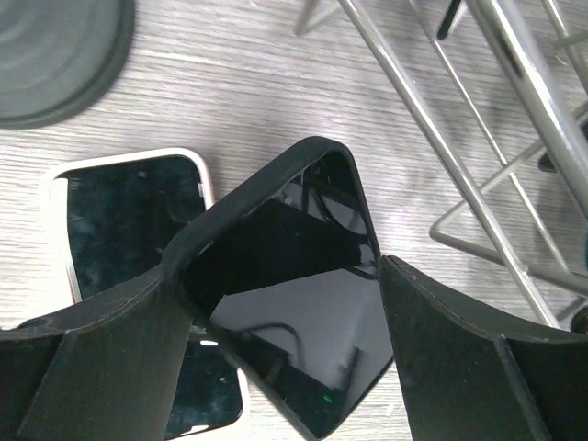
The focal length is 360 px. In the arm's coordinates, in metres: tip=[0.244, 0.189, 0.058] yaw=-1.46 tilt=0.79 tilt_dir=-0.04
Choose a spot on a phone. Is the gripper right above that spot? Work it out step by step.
Phone: at (115, 210)
Where the gripper would land: (277, 245)
Gap right in the image ≈ -0.077 m
Gap up in the image ≈ 0.021 m
Image right, in the arm's axes = (cos(yaw), sin(yaw)) = (cos(-1.46), sin(-1.46)) = (0.111, -0.994)
Image up, in the arm's axes = (-sin(yaw), cos(yaw)) = (0.994, 0.111)
Move = gap right × image right + gap up × image up = -0.077 × (0.111, -0.994) + 0.021 × (0.994, 0.111) = (0.012, 0.079) m
Target = tip + move = (0.244, 0.189) + (0.012, 0.079) = (0.256, 0.268) m
Length of the move = √(0.012² + 0.079²) = 0.080 m
Lined up (within 0.02 m)? 0.080 ≥ 0.02, so no
